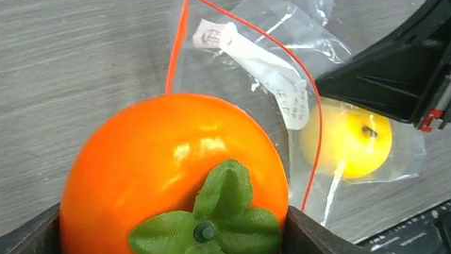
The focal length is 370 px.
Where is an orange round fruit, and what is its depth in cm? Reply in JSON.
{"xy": [174, 206], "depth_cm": 11.1}
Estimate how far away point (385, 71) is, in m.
0.282
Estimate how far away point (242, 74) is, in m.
0.376
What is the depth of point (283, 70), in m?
0.290
